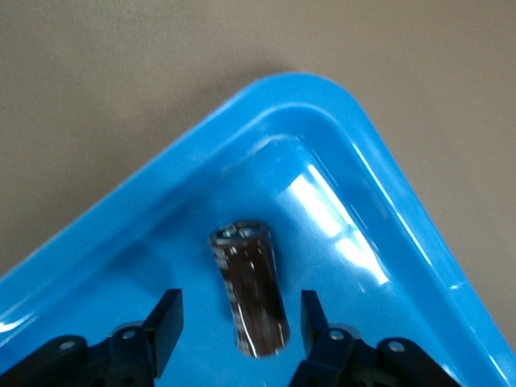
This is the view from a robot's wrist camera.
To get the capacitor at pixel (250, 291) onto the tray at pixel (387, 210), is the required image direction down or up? up
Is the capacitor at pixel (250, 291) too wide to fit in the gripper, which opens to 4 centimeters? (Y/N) N.
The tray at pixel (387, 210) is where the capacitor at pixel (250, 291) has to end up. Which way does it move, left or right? right
